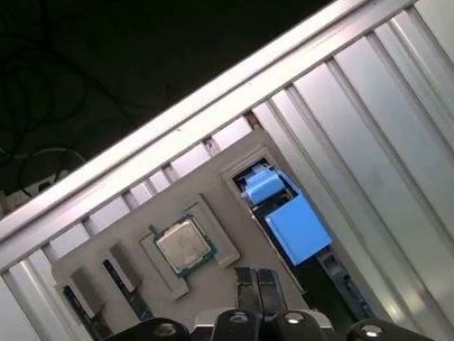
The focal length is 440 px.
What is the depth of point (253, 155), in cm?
31.9
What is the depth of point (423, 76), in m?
0.362
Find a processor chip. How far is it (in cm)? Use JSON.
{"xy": [184, 246], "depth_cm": 34.1}
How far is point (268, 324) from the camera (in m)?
0.119
